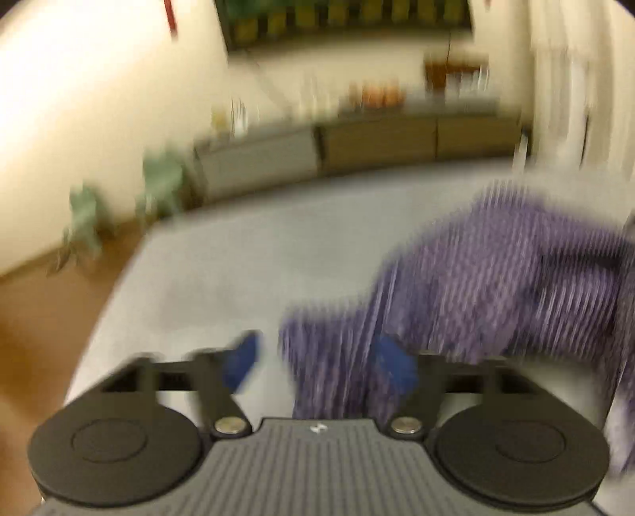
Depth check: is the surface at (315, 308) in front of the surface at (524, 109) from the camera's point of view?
Yep.
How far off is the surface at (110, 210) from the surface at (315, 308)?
Roughly 7.0 feet.
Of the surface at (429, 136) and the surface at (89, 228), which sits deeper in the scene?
The surface at (89, 228).
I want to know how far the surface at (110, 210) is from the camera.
Roughly 5.8 feet.
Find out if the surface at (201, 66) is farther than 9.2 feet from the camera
Nope.
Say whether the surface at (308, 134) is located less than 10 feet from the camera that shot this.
Yep.
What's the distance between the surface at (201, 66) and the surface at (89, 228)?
Roughly 4.3 feet.
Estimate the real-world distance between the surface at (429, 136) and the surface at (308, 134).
Roughly 2.0 feet.
